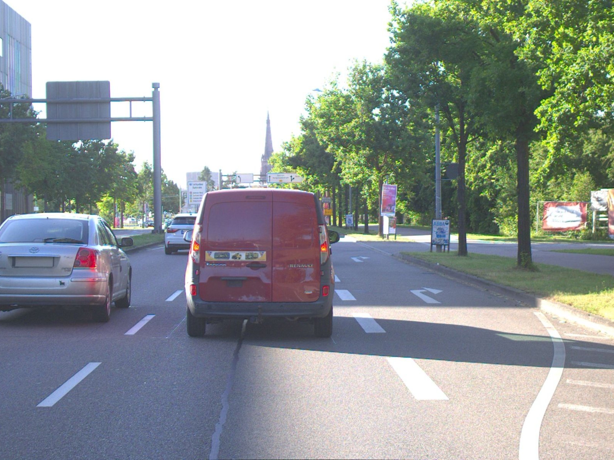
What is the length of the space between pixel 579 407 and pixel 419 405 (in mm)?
1240

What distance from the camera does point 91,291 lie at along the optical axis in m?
16.2

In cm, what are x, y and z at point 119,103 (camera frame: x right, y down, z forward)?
(-956, -642, 6707)

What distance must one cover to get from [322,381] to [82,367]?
2511 millimetres

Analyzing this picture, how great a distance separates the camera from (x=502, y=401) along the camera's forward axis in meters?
10.5

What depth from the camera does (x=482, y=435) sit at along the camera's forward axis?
892cm

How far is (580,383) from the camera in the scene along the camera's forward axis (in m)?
11.7

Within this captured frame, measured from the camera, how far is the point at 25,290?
52.7 feet

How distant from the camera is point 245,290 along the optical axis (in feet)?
48.2

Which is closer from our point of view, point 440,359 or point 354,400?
point 354,400

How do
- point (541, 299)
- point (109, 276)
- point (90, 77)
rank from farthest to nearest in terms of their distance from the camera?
point (90, 77)
point (541, 299)
point (109, 276)

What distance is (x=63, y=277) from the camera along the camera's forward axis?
1616 centimetres

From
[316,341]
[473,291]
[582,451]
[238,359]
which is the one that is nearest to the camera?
[582,451]

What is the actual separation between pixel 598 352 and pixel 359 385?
3822 mm

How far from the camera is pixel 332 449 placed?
8.38 m

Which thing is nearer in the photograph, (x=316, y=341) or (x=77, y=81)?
(x=316, y=341)

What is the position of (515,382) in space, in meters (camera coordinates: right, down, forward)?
(1.85, 1.35, 11.66)

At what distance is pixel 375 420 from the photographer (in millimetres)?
9553

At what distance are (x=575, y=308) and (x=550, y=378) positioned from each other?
7501 millimetres

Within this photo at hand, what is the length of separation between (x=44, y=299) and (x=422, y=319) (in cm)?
536

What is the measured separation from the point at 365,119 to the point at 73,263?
51352 mm

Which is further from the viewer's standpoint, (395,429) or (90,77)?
(90,77)

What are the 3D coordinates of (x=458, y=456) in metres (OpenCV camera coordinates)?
(0.96, 1.43, 8.33)
